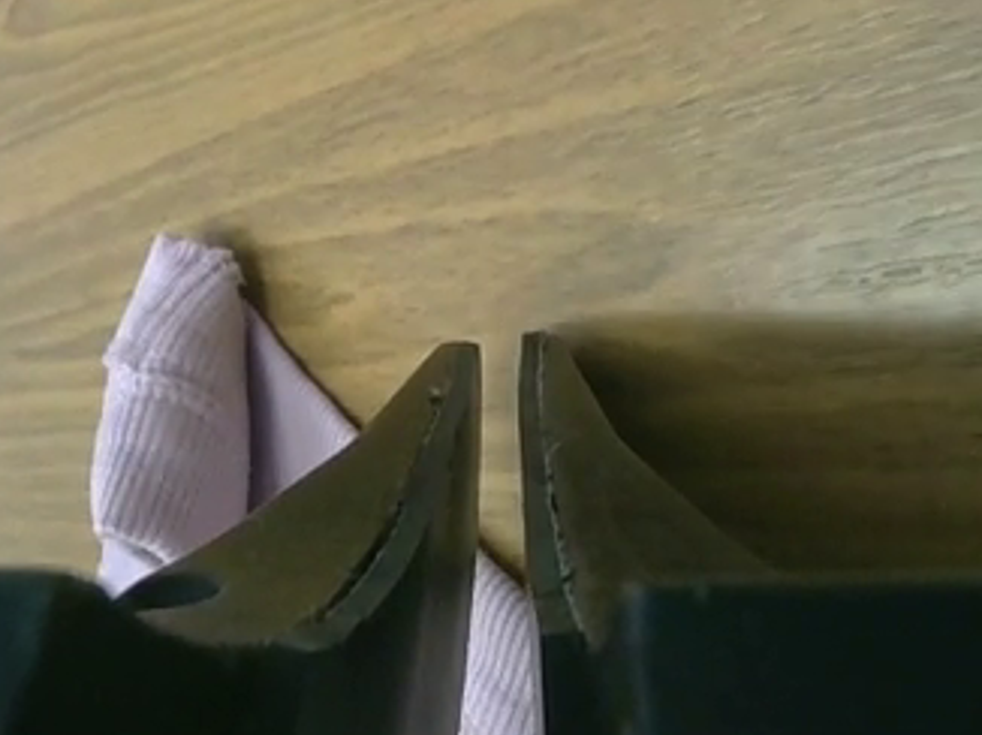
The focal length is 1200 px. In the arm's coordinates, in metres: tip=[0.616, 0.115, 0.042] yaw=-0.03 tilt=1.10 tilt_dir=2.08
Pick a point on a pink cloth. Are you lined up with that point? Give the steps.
Pink cloth: at (218, 420)
Where the gripper would land, going straight down: (514, 362)
Offset right in the picture ~ -0.056 m
Offset up in the picture ~ -0.012 m
Picture right, in the arm's axes = (cos(yaw), sin(yaw)) = (cos(-0.03), sin(-0.03)) = (1.000, -0.030)
Picture up, in the arm's axes = (-sin(yaw), cos(yaw)) = (0.030, 1.000)
Move = offset right * picture right + offset up * picture up = -0.056 * (1.000, -0.030) + (-0.012) * (0.030, 1.000) = (-0.056, -0.010) m
New position = tip + move = (0.616, 0.115) + (-0.056, -0.010) = (0.560, 0.105) m
Length of the move = sqrt((-0.056)**2 + (-0.010)**2) = 0.057 m
Lined up (within 0.02 m)? 0.057 >= 0.02, so no
